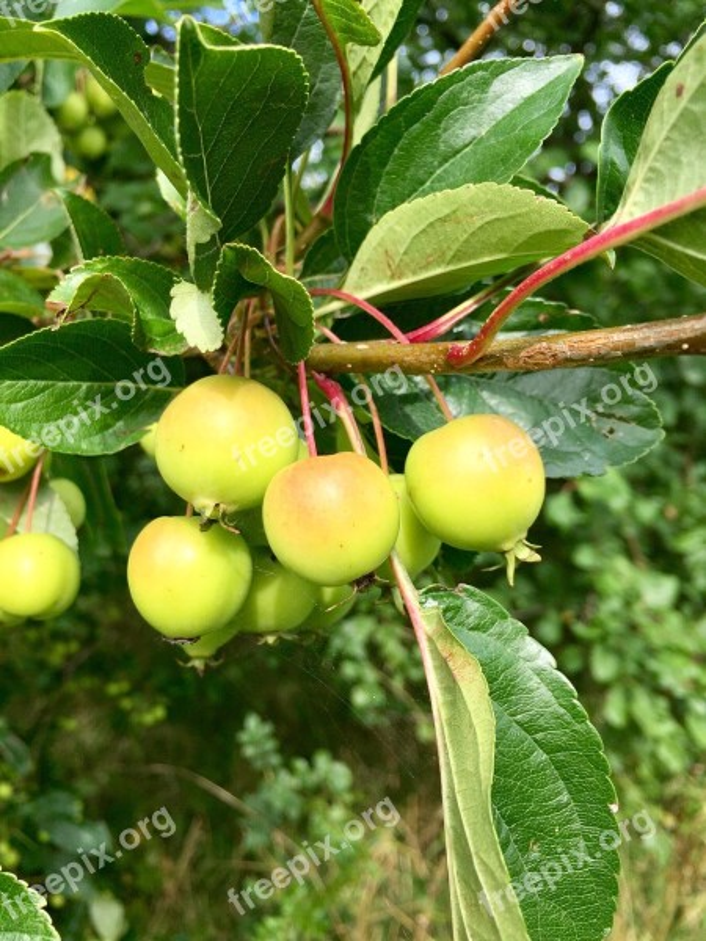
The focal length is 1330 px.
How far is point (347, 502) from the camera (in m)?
0.268
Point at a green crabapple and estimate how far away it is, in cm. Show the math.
Position in the image: (477, 485)
Endpoints: (435, 430), (535, 560)
Apparent span = sqrt((535 - 435)^2 + (560 - 430)^2) = 164 px
Physical span ≈ 3.4 cm
Depth = focal length * physical span / apparent span = 1330 * 3.4 / 164 = 27.6 cm
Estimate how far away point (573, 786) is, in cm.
29.4
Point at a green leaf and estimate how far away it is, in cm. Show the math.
Position in the image: (545, 411)
Endpoints: (378, 399), (661, 427)
Apparent span = sqrt((661 - 378)^2 + (427 - 399)^2) = 284 px
Physical span ≈ 7.5 cm
Depth = focal length * physical span / apparent span = 1330 * 7.5 / 284 = 35.1 cm
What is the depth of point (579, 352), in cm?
27.3
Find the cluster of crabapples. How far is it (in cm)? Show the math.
Position in the image: (309, 513)
Endpoints: (134, 544), (542, 479)
Apparent span = sqrt((542 - 134)^2 + (544 - 479)^2) = 413 px
Physical span ≈ 8.7 cm
Depth = focal length * physical span / apparent span = 1330 * 8.7 / 413 = 28.0 cm
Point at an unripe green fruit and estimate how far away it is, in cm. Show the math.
Position in the image: (225, 443)
Endpoints: (163, 477), (286, 406)
Apparent span = sqrt((286 - 163)^2 + (477 - 406)^2) = 142 px
Physical span ≈ 2.9 cm
Depth = focal length * physical span / apparent span = 1330 * 2.9 / 142 = 27.2 cm
